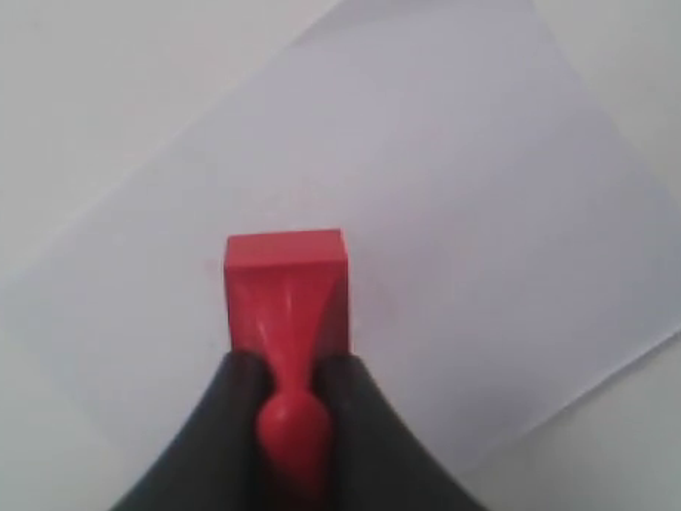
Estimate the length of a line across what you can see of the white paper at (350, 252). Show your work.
Actual size ≈ 10.7 cm
Endpoints: (228, 94), (500, 445)
Apparent size = √((500 - 228)² + (445 - 94)²) = 444 px
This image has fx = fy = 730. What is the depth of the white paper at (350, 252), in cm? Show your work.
Depth = focal length · actual size / apparent size = 730 · 10.7 / 444 = 17.6 cm
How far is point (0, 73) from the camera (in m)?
0.171
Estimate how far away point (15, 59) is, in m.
0.170
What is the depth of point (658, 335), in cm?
17.3
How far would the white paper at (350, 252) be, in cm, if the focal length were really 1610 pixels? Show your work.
Depth = focal length · actual size / apparent size = 1610 · 10.7 / 444 = 38.8 cm
